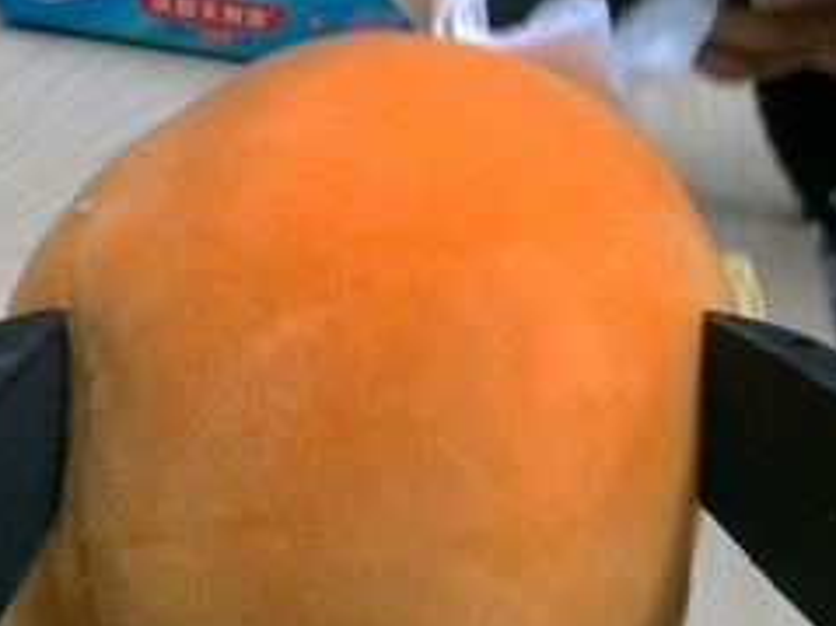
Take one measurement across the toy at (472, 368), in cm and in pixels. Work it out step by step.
Physical size ≈ 7.6 cm
Edges: (71, 368), (697, 368)
Apparent size = 697 − 71 = 626 px
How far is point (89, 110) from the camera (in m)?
0.29
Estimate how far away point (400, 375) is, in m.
0.08
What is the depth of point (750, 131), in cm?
35.1
